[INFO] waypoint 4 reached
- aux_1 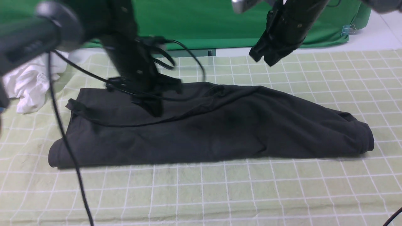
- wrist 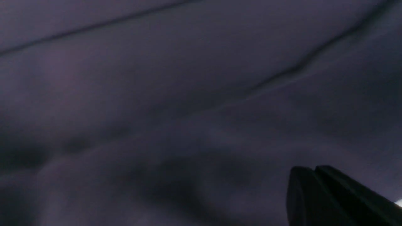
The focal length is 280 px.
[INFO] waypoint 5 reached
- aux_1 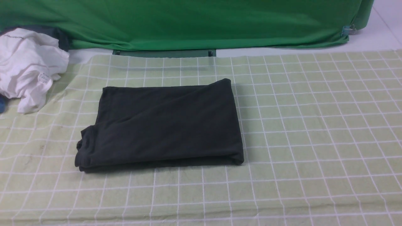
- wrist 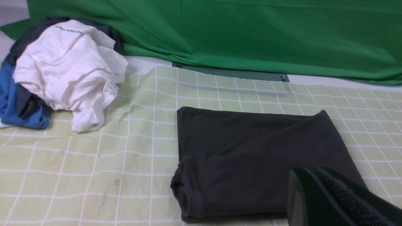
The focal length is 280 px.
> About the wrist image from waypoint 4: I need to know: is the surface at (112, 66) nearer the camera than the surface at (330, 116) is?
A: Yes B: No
A
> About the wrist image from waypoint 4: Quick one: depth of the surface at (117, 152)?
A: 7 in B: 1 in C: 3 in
A
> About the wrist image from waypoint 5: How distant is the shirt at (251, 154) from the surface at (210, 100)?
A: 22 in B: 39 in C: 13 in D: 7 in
D
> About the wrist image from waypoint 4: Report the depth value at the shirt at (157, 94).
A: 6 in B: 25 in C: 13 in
A
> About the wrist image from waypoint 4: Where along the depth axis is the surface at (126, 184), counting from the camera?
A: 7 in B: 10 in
A
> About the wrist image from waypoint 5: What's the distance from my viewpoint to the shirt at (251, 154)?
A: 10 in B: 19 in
B
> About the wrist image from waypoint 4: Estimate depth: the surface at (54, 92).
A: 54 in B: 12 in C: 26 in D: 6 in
D
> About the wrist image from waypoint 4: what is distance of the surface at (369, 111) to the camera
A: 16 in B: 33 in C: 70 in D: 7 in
D
